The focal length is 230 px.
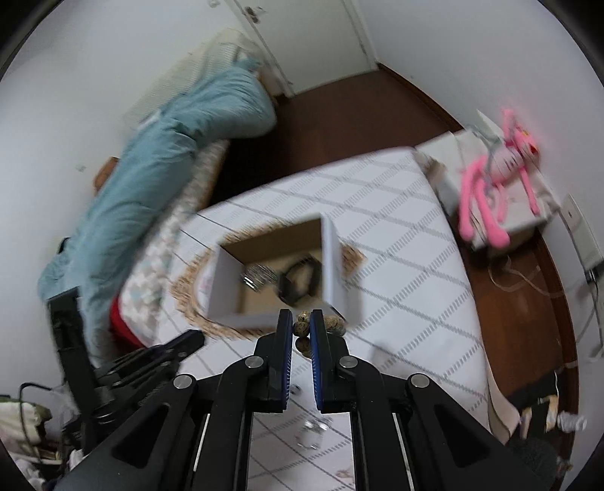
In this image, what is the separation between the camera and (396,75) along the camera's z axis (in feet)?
4.172

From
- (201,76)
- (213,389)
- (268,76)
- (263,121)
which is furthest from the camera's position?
(268,76)

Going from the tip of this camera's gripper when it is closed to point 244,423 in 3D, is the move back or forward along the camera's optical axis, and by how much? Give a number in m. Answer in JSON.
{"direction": "back", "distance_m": 0.079}

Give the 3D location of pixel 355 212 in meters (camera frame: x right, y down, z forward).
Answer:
(0.087, -0.069, 0.355)

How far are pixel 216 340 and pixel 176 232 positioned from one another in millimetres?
363

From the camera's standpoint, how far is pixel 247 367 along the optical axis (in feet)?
0.242

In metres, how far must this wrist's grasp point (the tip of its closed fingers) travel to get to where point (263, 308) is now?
0.222

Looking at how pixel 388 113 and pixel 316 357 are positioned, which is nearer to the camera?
pixel 316 357

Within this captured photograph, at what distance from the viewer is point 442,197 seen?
23.22 inches

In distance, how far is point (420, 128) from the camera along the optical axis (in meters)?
1.003

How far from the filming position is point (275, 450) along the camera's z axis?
22.5cm

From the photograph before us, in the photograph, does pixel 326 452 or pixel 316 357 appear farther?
pixel 326 452

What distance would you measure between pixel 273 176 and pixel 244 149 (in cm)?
56.9

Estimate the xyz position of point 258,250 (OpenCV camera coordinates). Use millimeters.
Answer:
(-65, -10, 356)

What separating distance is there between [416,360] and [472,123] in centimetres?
102.6

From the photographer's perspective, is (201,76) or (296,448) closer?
(296,448)

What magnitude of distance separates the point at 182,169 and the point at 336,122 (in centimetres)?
108.5

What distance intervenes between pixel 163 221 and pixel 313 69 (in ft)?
6.443

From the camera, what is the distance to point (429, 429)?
4.2 cm

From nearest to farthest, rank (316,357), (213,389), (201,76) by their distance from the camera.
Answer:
(213,389) → (316,357) → (201,76)

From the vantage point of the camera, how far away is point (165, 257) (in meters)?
0.531

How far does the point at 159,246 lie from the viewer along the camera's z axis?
53.8 cm

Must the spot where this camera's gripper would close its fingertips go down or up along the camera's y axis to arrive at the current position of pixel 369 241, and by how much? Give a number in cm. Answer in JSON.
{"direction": "up", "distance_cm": 5.8}

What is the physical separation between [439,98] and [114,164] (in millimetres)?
2444

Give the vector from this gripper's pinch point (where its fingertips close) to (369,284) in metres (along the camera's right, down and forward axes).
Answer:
(0.089, 0.000, 0.162)

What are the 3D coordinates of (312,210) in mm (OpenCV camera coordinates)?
(20, -79, 396)

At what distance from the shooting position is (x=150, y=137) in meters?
0.600
